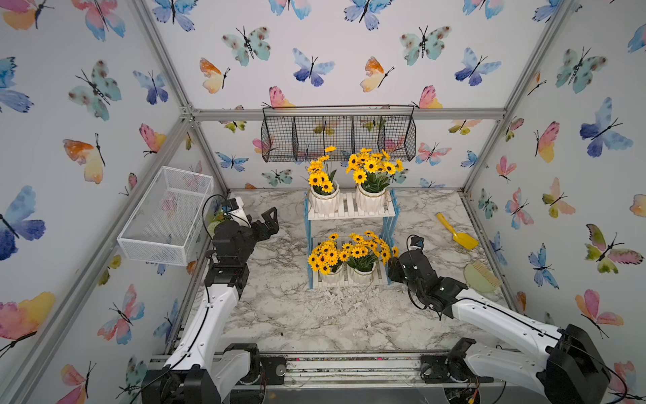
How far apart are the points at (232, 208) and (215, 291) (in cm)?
21.7
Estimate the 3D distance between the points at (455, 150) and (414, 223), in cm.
36.6
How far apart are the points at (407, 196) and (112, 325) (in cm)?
113.8
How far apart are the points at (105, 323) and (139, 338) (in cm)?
11.1
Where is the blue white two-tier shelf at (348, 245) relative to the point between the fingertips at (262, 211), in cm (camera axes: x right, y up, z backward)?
26.8, -11.0, -4.0
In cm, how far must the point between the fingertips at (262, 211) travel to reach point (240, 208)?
11.0
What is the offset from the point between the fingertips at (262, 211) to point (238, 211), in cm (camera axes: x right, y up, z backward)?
-3.7, 0.1, 10.6
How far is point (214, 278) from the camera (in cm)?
56.7
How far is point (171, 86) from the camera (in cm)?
85.1
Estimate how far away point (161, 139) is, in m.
0.83
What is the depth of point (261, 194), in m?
1.22
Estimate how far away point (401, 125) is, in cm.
96.6
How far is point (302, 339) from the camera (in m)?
0.81
